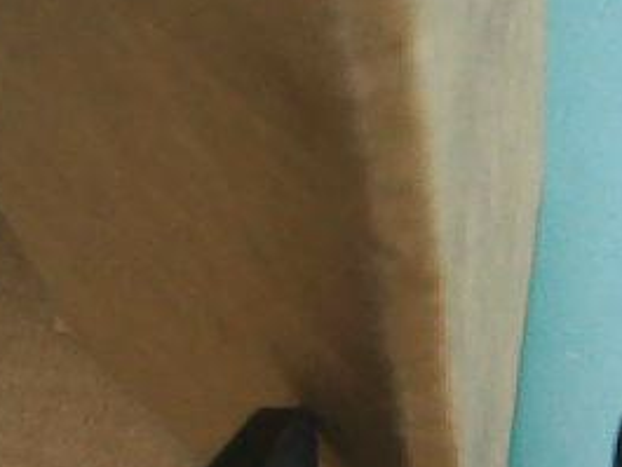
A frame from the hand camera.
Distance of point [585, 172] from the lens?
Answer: ~22.5 cm.
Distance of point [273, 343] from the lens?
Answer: ~12.8 cm.
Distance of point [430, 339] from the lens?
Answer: ~10.1 cm.
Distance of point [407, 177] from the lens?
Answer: ~8.5 cm.
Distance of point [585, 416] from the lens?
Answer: ~20.8 cm.
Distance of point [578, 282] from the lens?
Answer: ~21.8 cm.
